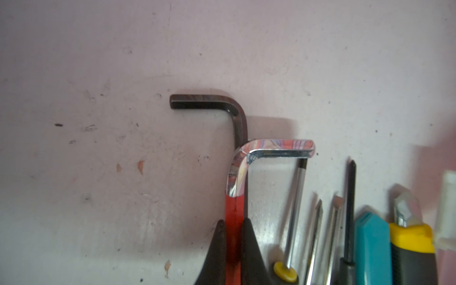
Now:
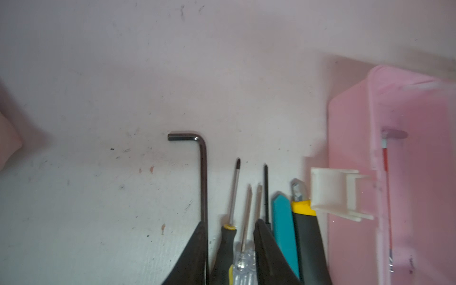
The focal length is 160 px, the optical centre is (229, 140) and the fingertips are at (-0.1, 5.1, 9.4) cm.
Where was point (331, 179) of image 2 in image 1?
out of view
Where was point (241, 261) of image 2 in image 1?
out of view
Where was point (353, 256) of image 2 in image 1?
out of view
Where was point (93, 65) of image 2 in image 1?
out of view
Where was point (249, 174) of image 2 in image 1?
[318, 177]
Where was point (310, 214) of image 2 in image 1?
[425, 251]
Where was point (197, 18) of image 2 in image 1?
out of view
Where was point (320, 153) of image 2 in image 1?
[447, 139]
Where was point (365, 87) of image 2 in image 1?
out of view
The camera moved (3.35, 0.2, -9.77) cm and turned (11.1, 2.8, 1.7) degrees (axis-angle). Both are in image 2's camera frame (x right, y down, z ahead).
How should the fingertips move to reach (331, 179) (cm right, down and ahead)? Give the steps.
In image 1: out of view, so can't triangulate
Estimated depth ~ 19.2 cm
Right of the camera ~ 12.3 cm
Down from the camera ~ 4.5 cm
Offset = (right, down, depth) - fingertips = (12.3, 4.5, 19.2) - (-0.1, 5.1, 9.4) = (12.4, -0.6, 9.8) cm
Between the fingers? no
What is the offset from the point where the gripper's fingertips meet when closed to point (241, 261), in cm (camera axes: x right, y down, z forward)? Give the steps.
In image 1: out of view, so can't triangulate
Estimated depth ~ 18.1 cm
Right of the camera ~ 1.4 cm
Down from the camera ~ 12.9 cm
Offset = (right, down, depth) - fingertips = (1.4, 12.9, 18.1) - (-0.1, 5.1, 9.4) = (1.5, 7.8, 8.7) cm
Between the fingers? no
